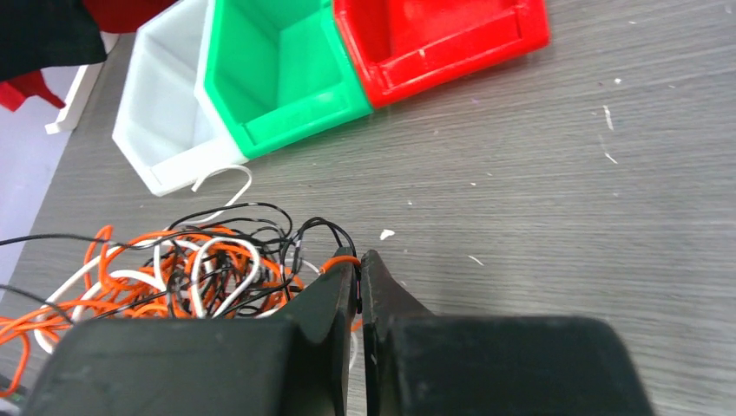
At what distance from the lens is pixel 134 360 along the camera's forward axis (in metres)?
0.031

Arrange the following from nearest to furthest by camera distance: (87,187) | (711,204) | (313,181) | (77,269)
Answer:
(711,204) → (313,181) → (77,269) → (87,187)

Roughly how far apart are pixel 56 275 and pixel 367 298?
0.548 metres

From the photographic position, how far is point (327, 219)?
0.292 meters

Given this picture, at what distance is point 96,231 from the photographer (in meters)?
0.458

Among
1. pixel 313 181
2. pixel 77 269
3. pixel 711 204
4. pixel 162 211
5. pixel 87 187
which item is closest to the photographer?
pixel 711 204

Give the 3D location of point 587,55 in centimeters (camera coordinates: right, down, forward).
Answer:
(14.2, -10.0, 23.6)

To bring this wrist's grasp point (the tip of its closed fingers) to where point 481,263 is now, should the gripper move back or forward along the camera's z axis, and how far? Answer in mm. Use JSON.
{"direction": "forward", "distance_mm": 77}

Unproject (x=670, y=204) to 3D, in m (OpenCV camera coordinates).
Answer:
(0.158, -0.004, 0.190)

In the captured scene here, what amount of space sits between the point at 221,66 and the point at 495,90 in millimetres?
214

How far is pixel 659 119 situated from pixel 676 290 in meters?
0.094

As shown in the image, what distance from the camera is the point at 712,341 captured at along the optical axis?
0.548ft

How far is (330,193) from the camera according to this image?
30.0cm

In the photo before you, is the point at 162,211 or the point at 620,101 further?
the point at 162,211

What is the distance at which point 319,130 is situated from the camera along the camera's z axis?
291mm

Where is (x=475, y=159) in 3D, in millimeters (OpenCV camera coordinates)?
(74, -35, 250)

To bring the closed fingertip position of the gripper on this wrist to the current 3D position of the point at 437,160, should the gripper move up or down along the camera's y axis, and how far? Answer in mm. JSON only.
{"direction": "up", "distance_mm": 54}

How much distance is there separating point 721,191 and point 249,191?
0.326 m

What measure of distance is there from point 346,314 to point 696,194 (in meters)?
0.201

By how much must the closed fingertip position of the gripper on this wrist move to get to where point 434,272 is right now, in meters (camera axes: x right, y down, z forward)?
(0.048, 0.020, 0.090)

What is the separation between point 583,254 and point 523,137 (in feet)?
0.268

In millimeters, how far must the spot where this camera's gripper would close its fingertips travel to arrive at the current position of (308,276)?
143

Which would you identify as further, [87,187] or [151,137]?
[87,187]

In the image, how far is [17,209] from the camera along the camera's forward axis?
0.605m

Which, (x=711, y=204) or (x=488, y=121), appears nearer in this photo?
(x=711, y=204)

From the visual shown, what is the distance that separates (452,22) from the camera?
0.294 m

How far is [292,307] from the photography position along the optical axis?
3.45 inches
